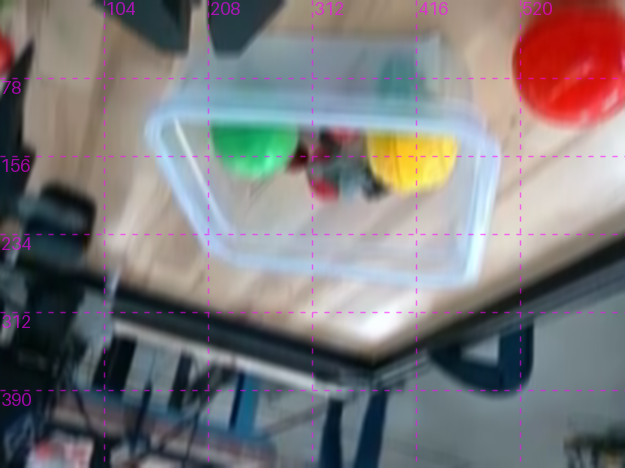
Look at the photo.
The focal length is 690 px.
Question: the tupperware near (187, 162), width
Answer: 15.7 cm

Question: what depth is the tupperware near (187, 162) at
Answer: 35.5 cm

